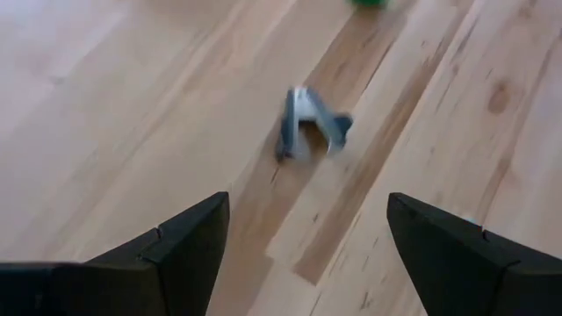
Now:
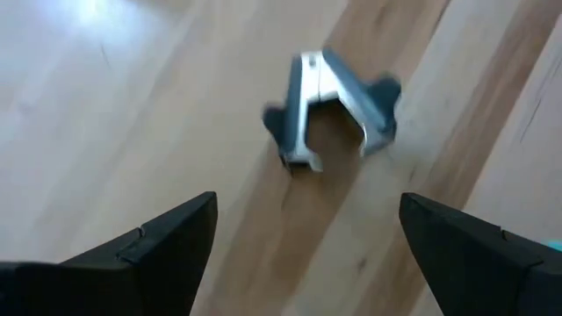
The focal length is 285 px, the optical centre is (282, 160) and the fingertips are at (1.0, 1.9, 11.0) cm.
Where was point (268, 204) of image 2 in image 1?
[262, 179]
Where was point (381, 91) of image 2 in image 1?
[340, 121]
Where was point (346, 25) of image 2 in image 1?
[318, 73]
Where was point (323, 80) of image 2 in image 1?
[307, 107]
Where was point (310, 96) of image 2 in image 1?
[300, 117]
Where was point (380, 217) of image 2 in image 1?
[329, 190]
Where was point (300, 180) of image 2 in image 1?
[284, 165]
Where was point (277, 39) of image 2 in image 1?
[275, 72]
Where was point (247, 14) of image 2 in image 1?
[255, 51]
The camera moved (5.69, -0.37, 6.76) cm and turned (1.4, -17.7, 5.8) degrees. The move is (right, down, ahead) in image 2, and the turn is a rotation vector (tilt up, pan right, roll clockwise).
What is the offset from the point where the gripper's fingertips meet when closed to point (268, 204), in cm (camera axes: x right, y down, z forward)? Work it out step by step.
Match in image 1: (262, 179)
Lens distortion: small
With the camera's turn undone = (262, 179) rotated by (-1.4, 17.7, -5.8) degrees = (354, 184)
Shift in x = 354 - 268 = 86 px
Pixels from centre = 354 - 282 = 72 px
Depth = (focal length * move right - pixels from centre * move ahead) / shift = (285 * 5.69 - 72 * 6.76) / 86 = (1621.65 - 486.72) / 86 = 1134.93 / 86 = 13.2 cm
Right of the camera = (x - centre x) * depth / focal length = (268 - 282) * 13.2 / 285 = -0.6 cm
Down from the camera = (y - centre y) * depth / focal length = (204 - 160) * 13.2 / 285 = 2.0 cm
From the fingertips = (right, down, depth) - fingertips = (-0.6, 2.0, 13.2) - (1.0, 1.9, 11.0) = (-1.6, 0.1, 2.2) cm
Would the fingertips close on that exact spot? no
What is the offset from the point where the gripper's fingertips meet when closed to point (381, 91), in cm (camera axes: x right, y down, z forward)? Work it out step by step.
Match in image 1: (340, 121)
Lens distortion: small
With the camera's turn undone = (340, 121) rotated by (-1.4, 17.7, -5.8) degrees = (436, 113)
Shift in x = 436 - 381 = 55 px
Pixels from centre = 436 - 282 = 154 px
Depth = (focal length * move right - pixels from centre * move ahead) / shift = (285 * 5.69 - 154 * 6.76) / 55 = (1621.65 - 1041.04) / 55 = 580.61 / 55 = 10.6 cm
Right of the camera = (x - centre x) * depth / focal length = (381 - 282) * 10.6 / 285 = 3.7 cm
Down from the camera = (y - centre y) * depth / focal length = (91 - 160) * 10.6 / 285 = -2.6 cm
From the fingertips = (right, down, depth) - fingertips = (3.7, -2.6, 10.6) - (1.0, 1.9, 11.0) = (2.7, -4.5, -0.4) cm
Would the fingertips close on that exact spot? no
